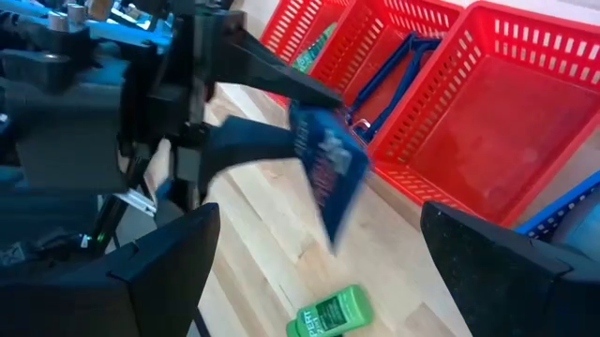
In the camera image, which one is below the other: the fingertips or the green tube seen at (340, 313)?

The green tube seen at (340, 313).

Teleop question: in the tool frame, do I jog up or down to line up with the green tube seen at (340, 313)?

Down.

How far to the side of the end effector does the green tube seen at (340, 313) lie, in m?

Right: 0.030 m.

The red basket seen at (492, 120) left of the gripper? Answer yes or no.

No.

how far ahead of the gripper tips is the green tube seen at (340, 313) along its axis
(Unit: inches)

5.0 in.

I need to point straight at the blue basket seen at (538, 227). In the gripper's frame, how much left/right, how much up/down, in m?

Right: 0.140 m and down: 0.047 m.

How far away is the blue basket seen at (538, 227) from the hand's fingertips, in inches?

6.4 in.

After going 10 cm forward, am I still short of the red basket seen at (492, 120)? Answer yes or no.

Yes.

